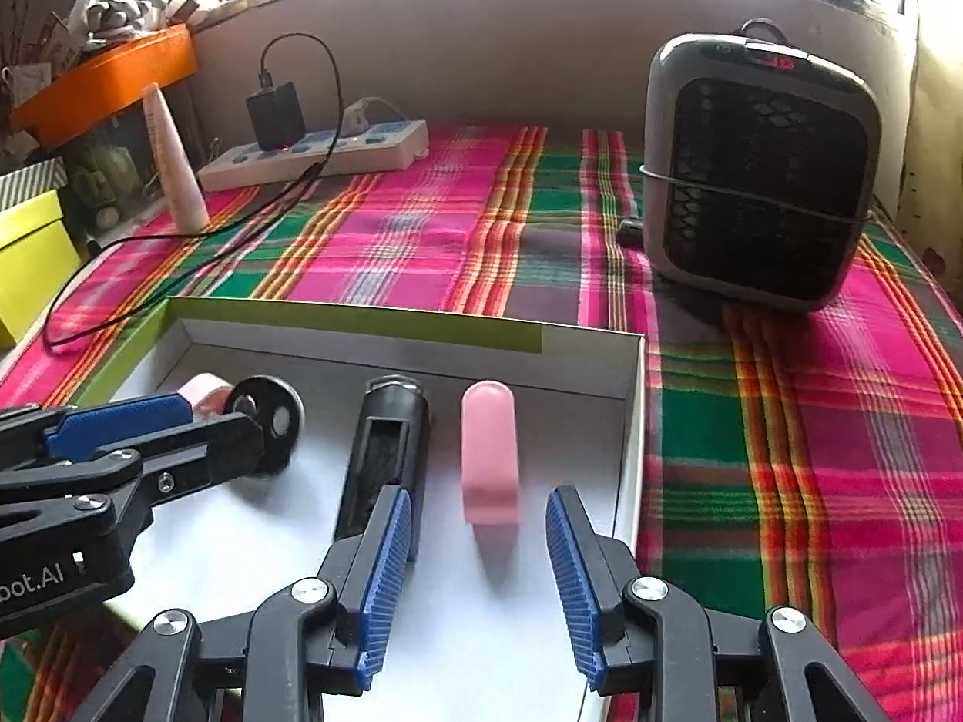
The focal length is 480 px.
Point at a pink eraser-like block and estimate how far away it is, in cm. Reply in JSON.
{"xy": [487, 411], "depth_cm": 15.8}
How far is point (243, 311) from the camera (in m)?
0.211
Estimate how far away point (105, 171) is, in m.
0.408
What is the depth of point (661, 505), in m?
0.155
